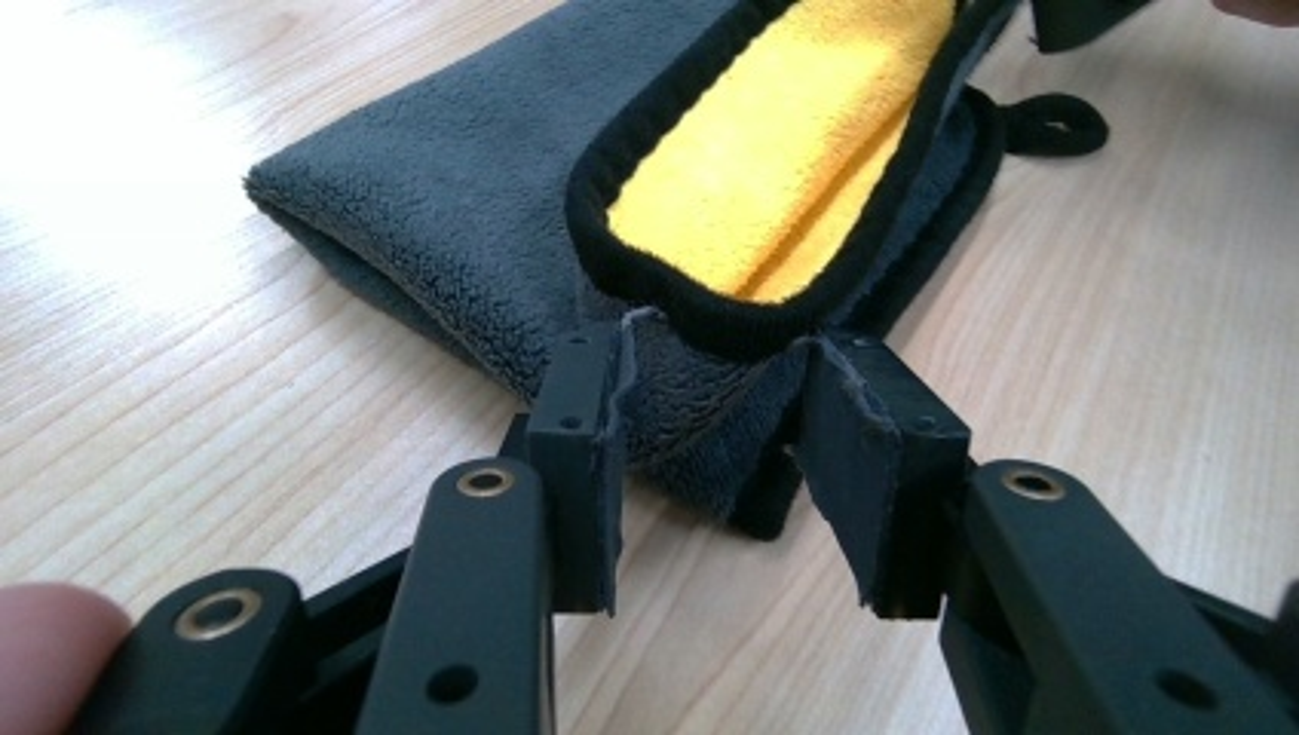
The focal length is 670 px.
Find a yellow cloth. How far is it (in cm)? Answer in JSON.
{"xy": [742, 200], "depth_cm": 14.3}
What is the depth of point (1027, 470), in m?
0.073
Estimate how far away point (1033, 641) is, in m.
0.056
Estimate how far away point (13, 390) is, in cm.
13.8
